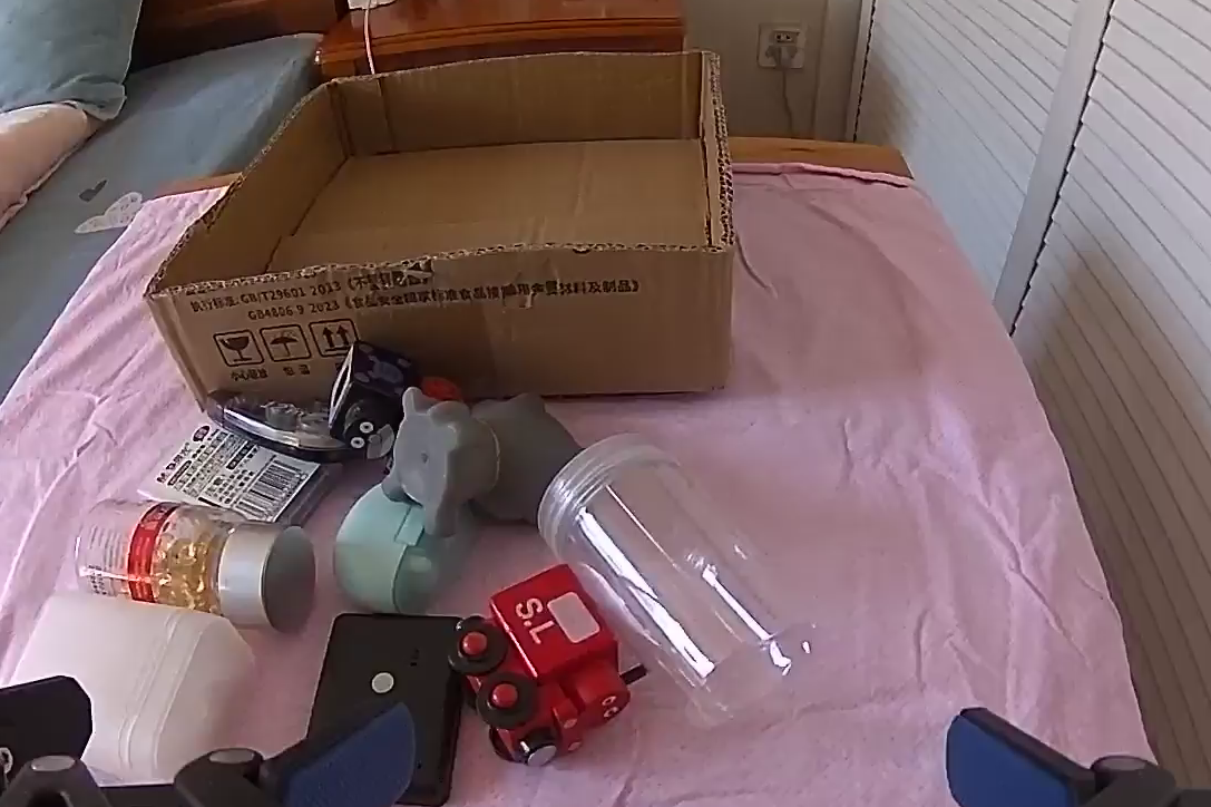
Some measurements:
[request] Reading the picture upward from its lower edge, which comes last, the red toy train near [540, 665] or the grey elephant near [497, 454]?
[reply] the grey elephant
[request] If the photo were rotated 360 degrees, which side would the pink cloth near [880, 444] end up on, left or right?
[reply] right
